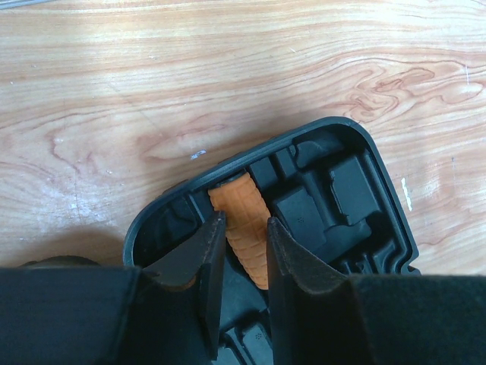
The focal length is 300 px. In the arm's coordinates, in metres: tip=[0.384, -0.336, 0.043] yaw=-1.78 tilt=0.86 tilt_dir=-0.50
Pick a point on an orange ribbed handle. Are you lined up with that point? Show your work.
Orange ribbed handle: pixel (237, 204)
Going straight down, the gripper lands at: (246, 222)
Gap right in the image ~ -0.005 m
Gap up in the image ~ 0.009 m
Image right, in the arm's axes = (cos(yaw), sin(yaw)) = (cos(-1.78), sin(-1.78)) = (-0.208, -0.978)
Image up, in the arm's axes = (-sin(yaw), cos(yaw)) = (0.978, -0.208)
Move = gap right * image right + gap up * image up = -0.005 * (-0.208, -0.978) + 0.009 * (0.978, -0.208) = (0.010, 0.003) m
Target = tip + move = (0.384, -0.336) + (0.010, 0.003) = (0.394, -0.333) m
Distance to move = sqrt(0.010**2 + 0.003**2) = 0.010 m
Lined up (within 0.02 m)? 0.010 < 0.02, so yes
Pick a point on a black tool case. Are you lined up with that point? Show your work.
Black tool case: pixel (389, 199)
Going straight down, the gripper lands at: (246, 222)
Gap right in the image ~ 0.092 m
Gap up in the image ~ 0.010 m
Image right, in the arm's axes = (cos(yaw), sin(yaw)) = (cos(-1.78), sin(-1.78)) = (-0.208, -0.978)
Image up, in the arm's axes = (-sin(yaw), cos(yaw)) = (0.978, -0.208)
Move = gap right * image right + gap up * image up = 0.092 * (-0.208, -0.978) + 0.010 * (0.978, -0.208) = (-0.009, -0.092) m
Target = tip + move = (0.384, -0.336) + (-0.009, -0.092) = (0.375, -0.428) m
Distance to move = sqrt((-0.009)**2 + (-0.092)**2) = 0.092 m
Lined up (within 0.02 m)? 0.092 >= 0.02, so no
